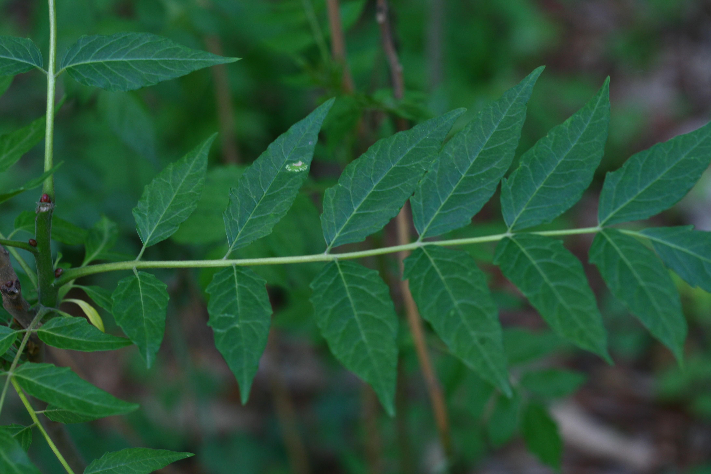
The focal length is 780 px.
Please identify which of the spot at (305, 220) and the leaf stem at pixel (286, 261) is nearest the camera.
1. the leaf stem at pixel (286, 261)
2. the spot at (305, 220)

1

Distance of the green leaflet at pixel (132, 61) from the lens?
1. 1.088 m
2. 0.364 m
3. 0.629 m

2

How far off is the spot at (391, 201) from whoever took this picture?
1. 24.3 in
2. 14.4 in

2

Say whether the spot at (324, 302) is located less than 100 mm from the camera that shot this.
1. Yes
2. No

2

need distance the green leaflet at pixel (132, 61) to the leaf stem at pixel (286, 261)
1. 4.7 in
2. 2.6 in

1

